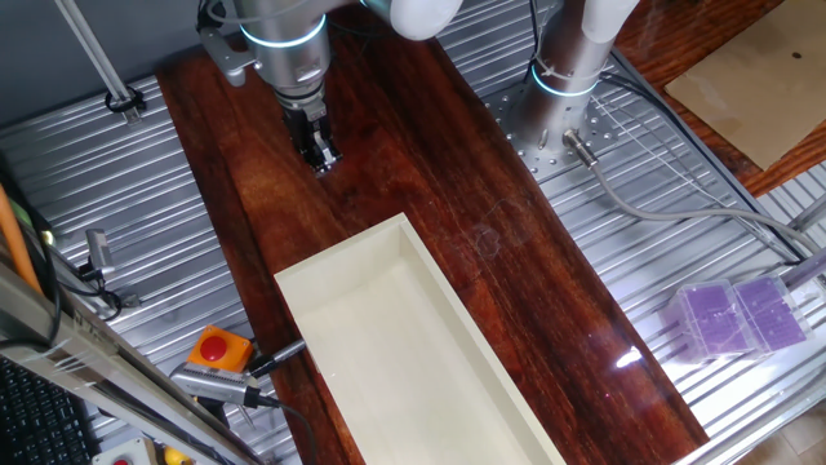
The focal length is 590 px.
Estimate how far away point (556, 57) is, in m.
1.020
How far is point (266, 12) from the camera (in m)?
0.642
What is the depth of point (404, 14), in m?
0.622
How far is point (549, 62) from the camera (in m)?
1.041
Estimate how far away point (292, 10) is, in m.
0.648
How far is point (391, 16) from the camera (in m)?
0.633
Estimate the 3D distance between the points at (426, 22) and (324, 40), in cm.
15.2
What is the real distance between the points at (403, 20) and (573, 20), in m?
0.430
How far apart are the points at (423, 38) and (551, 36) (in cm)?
42.5
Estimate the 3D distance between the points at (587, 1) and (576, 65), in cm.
14.0
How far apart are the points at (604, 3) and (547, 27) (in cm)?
14.7
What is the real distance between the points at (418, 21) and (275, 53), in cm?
18.5
